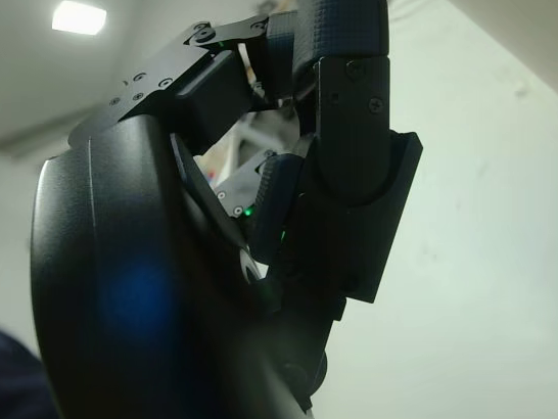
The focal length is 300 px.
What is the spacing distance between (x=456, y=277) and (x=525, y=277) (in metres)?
0.045

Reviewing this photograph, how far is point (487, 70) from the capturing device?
9.42 inches

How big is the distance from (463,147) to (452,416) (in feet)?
0.616

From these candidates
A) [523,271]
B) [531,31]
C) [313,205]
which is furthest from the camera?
[523,271]

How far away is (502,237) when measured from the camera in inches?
7.63

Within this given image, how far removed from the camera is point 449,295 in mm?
218

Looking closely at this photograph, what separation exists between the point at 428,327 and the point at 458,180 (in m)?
0.112

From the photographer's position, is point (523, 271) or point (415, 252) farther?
point (415, 252)

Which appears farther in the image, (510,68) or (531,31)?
(510,68)

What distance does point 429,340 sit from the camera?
22.4 cm

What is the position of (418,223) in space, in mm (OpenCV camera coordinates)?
(117, 11, 262)

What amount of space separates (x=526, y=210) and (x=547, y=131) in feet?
0.160

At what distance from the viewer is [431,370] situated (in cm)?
21.9

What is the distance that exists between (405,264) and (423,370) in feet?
0.257

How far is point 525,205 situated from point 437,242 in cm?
6.4

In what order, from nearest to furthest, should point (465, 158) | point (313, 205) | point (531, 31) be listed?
point (313, 205) < point (531, 31) < point (465, 158)

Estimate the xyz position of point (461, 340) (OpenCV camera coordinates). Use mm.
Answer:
(118, 85, 204)

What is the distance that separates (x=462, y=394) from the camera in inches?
7.82

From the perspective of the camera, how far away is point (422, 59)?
31.1 cm

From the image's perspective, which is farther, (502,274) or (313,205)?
(502,274)

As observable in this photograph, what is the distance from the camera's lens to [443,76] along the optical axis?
280 mm

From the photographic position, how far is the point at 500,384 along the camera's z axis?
0.591 ft

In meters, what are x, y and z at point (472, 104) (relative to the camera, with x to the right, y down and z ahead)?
(0.153, -0.083, 0.243)
